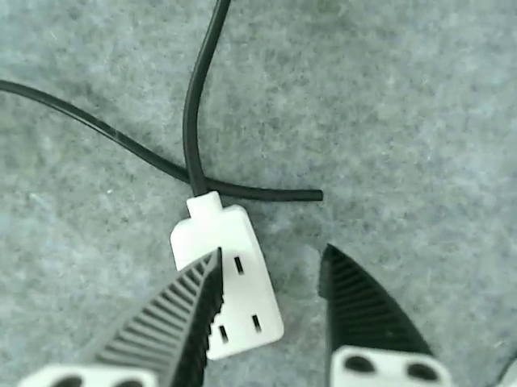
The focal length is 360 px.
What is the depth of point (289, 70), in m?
0.13
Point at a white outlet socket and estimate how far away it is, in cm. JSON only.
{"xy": [229, 282], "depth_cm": 12.4}
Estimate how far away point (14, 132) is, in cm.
12.7
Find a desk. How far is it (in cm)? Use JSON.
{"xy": [419, 97], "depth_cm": 14.1}
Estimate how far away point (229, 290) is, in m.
0.12
